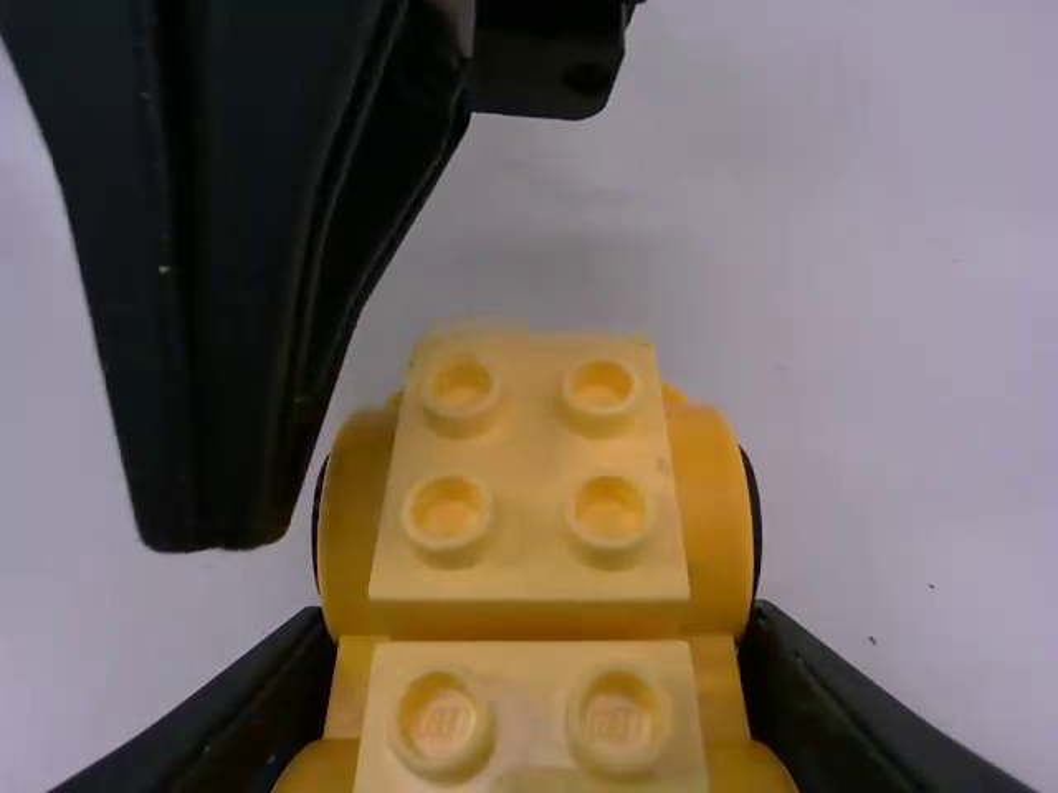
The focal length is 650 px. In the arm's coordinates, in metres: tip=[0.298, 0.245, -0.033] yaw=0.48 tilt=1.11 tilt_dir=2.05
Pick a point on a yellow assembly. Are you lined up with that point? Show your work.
Yellow assembly: at (526, 562)
Where the gripper would land if it went straight down: (535, 641)
Error right in the image ≈ 0.000 m
Error up in the image ≈ -0.003 m
Image right, in the arm's axes = (cos(yaw), sin(yaw)) = (cos(0.48), sin(0.48)) = (0.887, 0.462)
Image up, in the arm's axes = (-sin(yaw), cos(yaw)) = (-0.462, 0.887)
Move = error right × image right + error up × image up = 0.000 × (0.887, 0.462) + (-0.003) × (-0.462, 0.887) = (0.001, -0.003) m
Goal = tip + move = (0.298, 0.245) + (0.001, -0.003) = (0.299, 0.242) m
Length of the move = √(0.001² + (-0.003)²) = 0.003 m
Lined up (within 0.02 m)? 0.003 < 0.02, so yes
